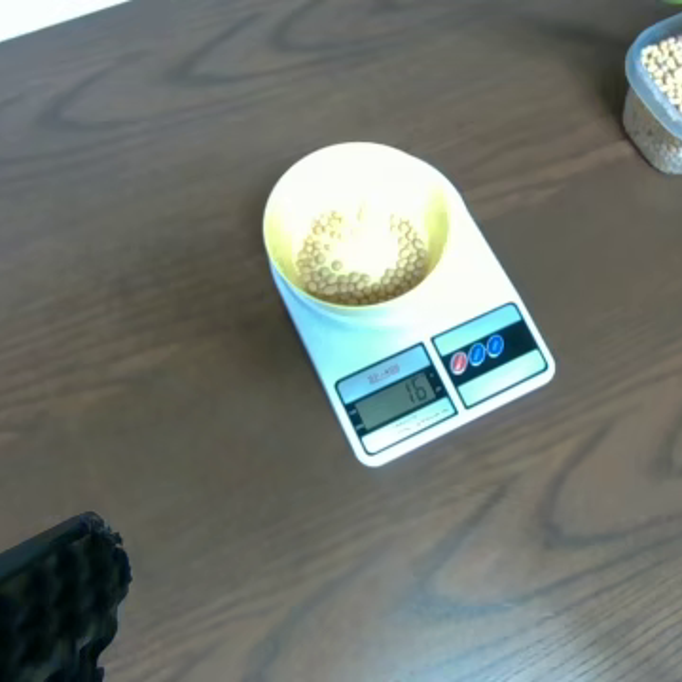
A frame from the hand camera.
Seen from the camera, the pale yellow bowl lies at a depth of 0.423 m.
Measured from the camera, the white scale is 0.424 m away.
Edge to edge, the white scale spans 0.149 m.
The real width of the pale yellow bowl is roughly 0.118 m.
